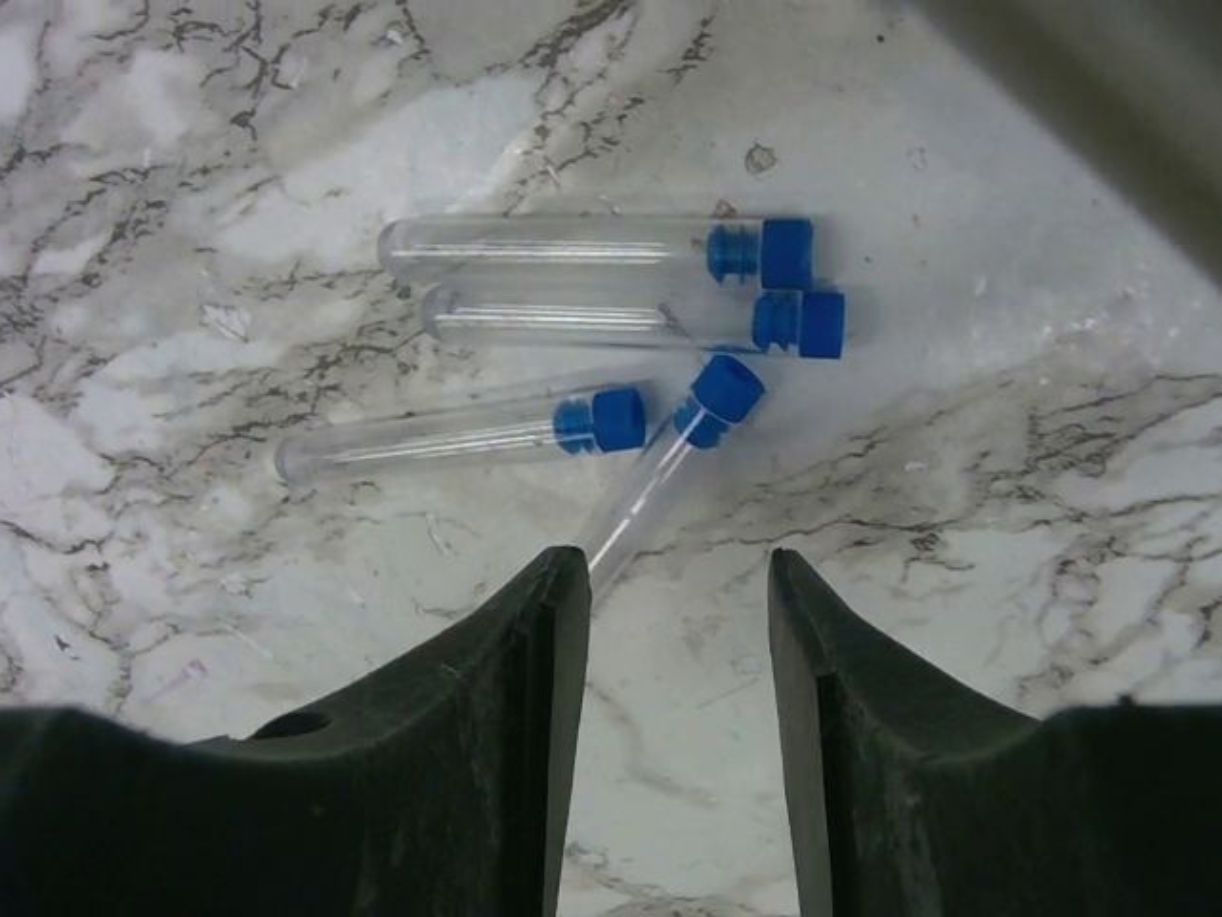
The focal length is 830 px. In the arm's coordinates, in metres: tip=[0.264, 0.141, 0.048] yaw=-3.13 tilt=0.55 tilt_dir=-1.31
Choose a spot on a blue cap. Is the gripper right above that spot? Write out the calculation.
Blue cap: at (726, 390)
Where the gripper would land: (706, 495)
Offset right in the picture ≈ 0.006 m
Offset up in the picture ≈ 0.026 m
Picture right, in the arm's axes = (cos(yaw), sin(yaw)) = (cos(-3.13), sin(-3.13)) = (-1.000, -0.012)
Picture up, in the arm's axes = (-sin(yaw), cos(yaw)) = (0.012, -1.000)
Move = offset right × picture right + offset up × picture up = 0.006 × (-1.000, -0.012) + 0.026 × (0.012, -1.000) = (-0.006, -0.026) m
Target = tip + move = (0.264, 0.141) + (-0.006, -0.026) = (0.258, 0.115) m
Length of the move = √((-0.006)² + (-0.026)²) = 0.027 m
Lined up (within 0.02 m)? 0.027 ≥ 0.02, so no
